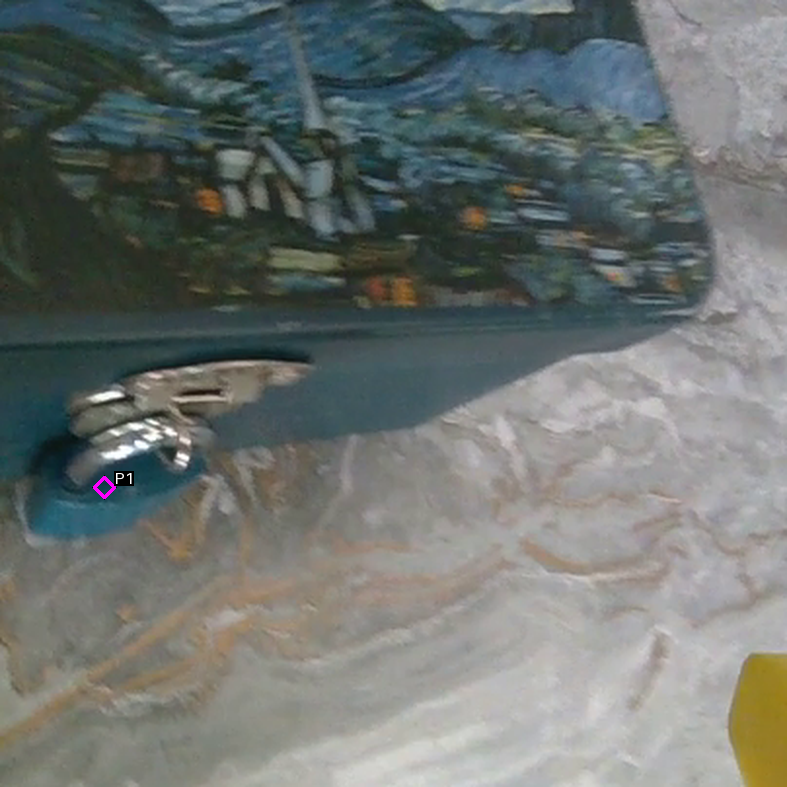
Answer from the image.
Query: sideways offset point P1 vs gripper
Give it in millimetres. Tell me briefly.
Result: 37 mm to the left.
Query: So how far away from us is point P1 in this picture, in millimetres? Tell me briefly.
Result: Somewhere near 113 mm.
